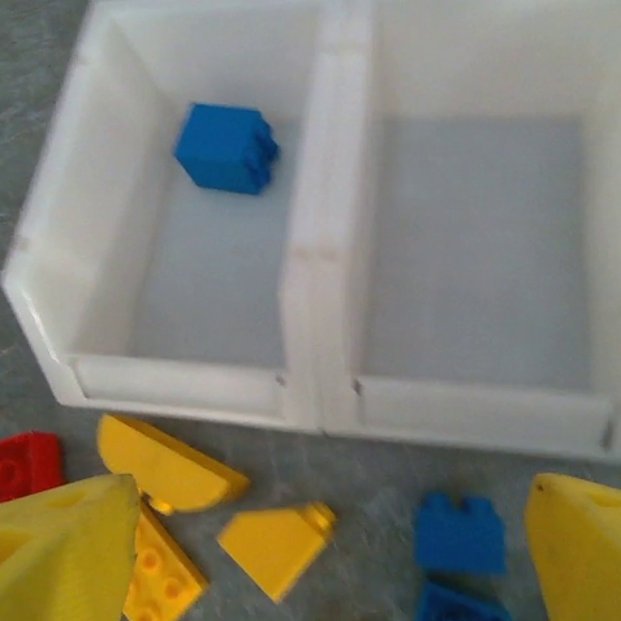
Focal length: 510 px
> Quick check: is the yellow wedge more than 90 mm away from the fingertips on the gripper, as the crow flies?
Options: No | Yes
Yes
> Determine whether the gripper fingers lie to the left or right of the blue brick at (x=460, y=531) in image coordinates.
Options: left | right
left
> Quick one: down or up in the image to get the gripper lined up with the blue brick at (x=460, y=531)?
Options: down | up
down
